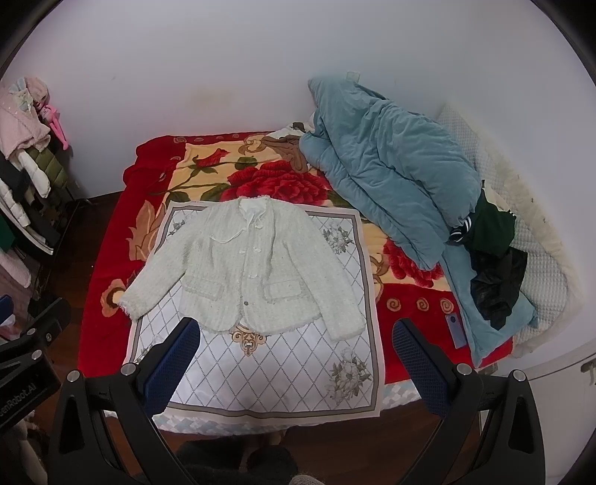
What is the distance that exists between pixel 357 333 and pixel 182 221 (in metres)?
0.767

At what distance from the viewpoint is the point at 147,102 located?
0.894 m

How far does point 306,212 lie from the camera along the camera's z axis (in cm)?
92.0

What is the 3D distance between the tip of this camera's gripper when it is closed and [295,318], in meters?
0.569

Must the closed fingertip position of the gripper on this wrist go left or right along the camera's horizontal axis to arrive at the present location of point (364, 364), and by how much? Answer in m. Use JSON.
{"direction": "right", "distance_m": 0.205}

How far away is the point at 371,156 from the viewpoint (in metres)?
0.865

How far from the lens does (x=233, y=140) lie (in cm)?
116.1

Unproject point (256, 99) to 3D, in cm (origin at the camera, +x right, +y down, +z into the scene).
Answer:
(-21.9, -84.7, 104.9)

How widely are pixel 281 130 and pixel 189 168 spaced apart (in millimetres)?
546

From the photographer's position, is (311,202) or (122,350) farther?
(311,202)

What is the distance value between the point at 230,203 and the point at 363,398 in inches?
33.40

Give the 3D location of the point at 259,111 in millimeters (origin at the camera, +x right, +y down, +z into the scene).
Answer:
(-207, -805, 1120)

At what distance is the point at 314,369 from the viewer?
59.8 cm

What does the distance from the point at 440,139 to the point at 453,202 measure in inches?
9.87

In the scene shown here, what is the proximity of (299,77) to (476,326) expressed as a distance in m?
1.433

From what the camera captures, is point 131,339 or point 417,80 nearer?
point 131,339

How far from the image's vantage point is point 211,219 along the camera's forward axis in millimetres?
846

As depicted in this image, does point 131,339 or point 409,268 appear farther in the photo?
point 409,268

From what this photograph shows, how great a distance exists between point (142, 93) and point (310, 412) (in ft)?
5.411

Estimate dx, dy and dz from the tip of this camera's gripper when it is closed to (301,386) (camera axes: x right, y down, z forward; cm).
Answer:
(1.4, 33.6, 44.0)

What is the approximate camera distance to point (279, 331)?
64.8 cm

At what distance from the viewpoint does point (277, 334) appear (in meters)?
0.645

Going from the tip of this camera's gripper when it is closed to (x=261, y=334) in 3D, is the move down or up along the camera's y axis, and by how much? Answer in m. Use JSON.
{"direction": "down", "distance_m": 0.200}

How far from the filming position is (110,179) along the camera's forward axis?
1.257m

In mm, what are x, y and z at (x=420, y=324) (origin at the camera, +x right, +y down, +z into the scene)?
(443, 252, 704)
